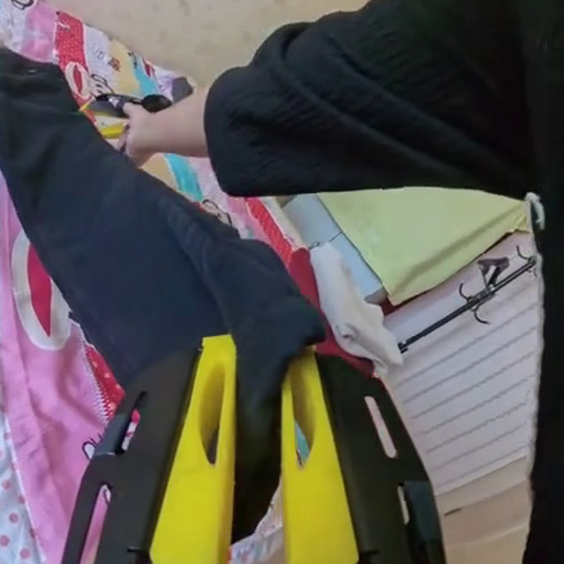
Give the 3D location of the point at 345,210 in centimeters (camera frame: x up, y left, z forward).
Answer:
(47.3, -41.6, 237.3)

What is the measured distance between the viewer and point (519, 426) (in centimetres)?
206.6

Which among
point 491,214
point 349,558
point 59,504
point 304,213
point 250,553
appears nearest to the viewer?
point 349,558

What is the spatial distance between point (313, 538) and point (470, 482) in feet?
9.57

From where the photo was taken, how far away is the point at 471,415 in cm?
226.3

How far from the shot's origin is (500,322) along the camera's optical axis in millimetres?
2187

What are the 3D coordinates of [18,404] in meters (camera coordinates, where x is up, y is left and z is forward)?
(-0.113, 0.266, 0.292)

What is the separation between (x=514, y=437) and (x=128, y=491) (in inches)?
109.38

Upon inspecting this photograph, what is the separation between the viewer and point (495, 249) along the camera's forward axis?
2104 millimetres

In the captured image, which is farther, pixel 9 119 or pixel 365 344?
pixel 365 344

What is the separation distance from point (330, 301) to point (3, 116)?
81.2cm

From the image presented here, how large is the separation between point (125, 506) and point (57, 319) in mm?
414

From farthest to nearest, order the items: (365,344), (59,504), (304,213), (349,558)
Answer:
(304,213) → (365,344) → (59,504) → (349,558)

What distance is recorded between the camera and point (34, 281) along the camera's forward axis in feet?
1.32

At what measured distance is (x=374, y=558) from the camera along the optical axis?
0.179 ft

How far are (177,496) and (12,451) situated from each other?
0.31m

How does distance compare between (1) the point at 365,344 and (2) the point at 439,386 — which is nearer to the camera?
(1) the point at 365,344

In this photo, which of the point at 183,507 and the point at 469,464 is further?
the point at 469,464

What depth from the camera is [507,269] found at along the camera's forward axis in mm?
2024

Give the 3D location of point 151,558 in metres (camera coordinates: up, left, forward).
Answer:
(-0.052, 0.025, 0.053)

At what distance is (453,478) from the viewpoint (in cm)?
226.2

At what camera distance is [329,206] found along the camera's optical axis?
2430 millimetres

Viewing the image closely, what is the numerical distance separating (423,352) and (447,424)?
22.08 inches
